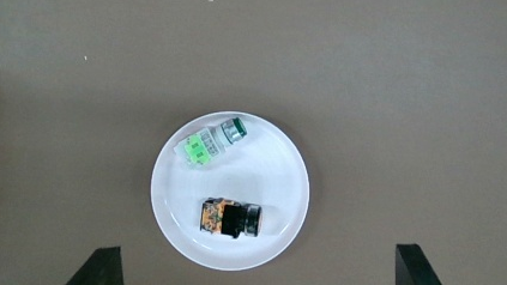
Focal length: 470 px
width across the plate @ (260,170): 18.4 cm
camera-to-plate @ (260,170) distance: 55.1 cm
